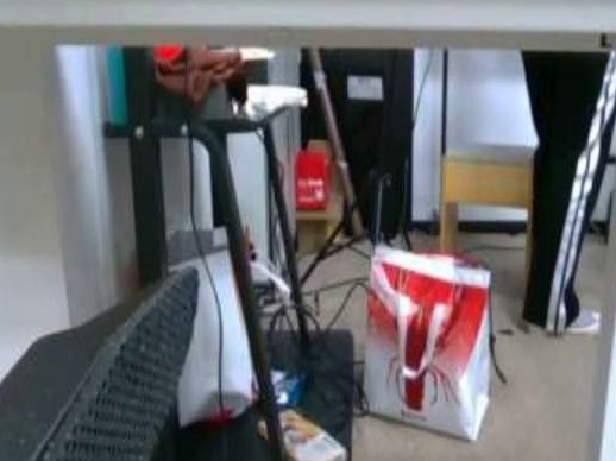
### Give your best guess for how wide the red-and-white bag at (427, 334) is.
0.29 meters.

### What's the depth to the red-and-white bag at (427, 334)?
1.32 meters.

